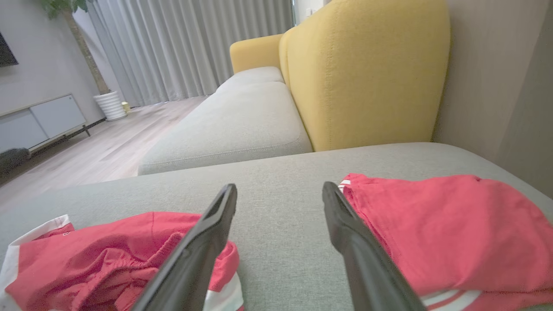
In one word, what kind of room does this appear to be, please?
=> Livingroom
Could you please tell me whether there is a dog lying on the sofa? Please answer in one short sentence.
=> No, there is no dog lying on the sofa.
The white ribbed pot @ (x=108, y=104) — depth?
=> Roughly 290.3 centimeters.
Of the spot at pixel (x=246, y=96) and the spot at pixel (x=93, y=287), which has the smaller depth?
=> The spot at pixel (x=93, y=287).
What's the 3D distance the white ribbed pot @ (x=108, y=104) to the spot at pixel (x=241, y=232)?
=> Roughly 364.7 centimeters.
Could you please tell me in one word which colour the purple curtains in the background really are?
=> Gray
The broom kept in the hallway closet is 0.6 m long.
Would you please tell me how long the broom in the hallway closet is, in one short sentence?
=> The broom in the hallway closet is 0.6 m long.
